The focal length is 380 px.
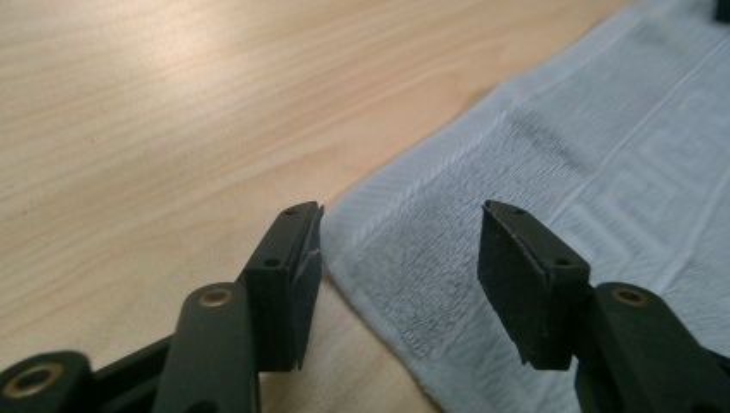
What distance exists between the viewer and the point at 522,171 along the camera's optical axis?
155 millimetres

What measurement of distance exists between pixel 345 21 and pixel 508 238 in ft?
0.490

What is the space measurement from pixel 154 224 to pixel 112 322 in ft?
0.100

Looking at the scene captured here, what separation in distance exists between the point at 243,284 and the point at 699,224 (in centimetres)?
19.0

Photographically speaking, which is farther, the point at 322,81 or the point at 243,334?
the point at 322,81

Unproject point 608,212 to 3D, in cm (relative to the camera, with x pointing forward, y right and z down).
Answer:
(15.4, 10.1, 0.2)

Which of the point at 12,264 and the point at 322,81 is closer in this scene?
the point at 12,264

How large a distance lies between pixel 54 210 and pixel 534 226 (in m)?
0.137

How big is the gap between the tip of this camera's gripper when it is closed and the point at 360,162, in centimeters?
4.0

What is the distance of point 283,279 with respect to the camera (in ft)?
0.226

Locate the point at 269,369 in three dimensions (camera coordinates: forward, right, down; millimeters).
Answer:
(71, -18, 31)

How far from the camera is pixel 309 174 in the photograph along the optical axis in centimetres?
13.6

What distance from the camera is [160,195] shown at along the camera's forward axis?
12.2 cm

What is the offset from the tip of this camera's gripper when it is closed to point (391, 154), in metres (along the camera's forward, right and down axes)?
(0.034, 0.001, -0.028)

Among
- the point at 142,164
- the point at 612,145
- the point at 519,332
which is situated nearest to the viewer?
the point at 519,332

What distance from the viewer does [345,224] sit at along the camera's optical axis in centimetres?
10.8

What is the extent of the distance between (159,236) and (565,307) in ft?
0.365

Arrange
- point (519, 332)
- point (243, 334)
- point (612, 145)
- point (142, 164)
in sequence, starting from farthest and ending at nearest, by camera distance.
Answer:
point (612, 145) > point (142, 164) > point (519, 332) > point (243, 334)

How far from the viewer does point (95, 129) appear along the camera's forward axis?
0.428ft

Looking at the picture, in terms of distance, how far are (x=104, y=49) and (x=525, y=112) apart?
0.182 meters

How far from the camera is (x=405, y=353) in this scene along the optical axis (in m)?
0.090

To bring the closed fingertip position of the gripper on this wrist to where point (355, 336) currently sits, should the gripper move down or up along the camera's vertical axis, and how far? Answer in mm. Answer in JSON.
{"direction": "down", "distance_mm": 28}

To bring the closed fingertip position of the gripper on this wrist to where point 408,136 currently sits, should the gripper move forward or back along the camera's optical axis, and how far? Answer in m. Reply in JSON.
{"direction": "forward", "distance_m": 0.040}

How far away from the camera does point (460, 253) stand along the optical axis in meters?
0.111

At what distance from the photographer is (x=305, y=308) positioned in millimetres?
80

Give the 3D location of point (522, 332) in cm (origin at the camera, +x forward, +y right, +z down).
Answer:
(7.7, 3.3, 2.6)

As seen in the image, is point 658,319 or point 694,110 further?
point 694,110
